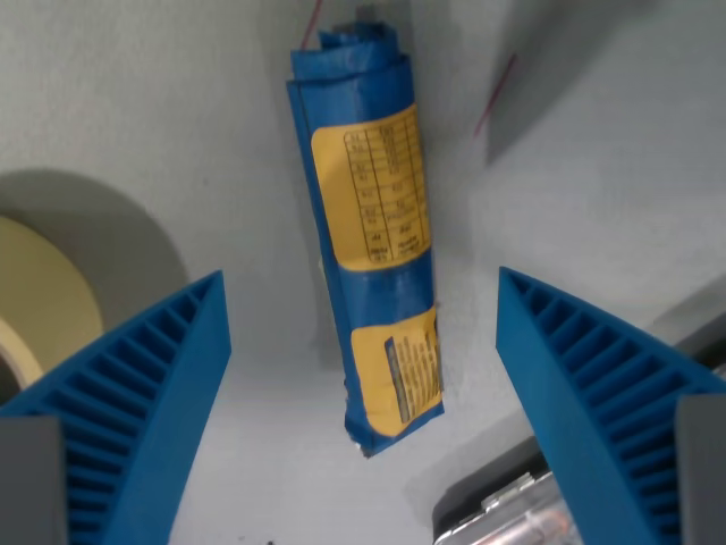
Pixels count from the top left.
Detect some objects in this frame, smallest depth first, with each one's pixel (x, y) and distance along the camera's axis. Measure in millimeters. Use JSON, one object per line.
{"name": "blue rolled package", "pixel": [353, 105], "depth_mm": 204}
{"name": "beige tape roll", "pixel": [49, 311], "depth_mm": 234}
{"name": "clear plastic case", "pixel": [530, 511], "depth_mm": 292}

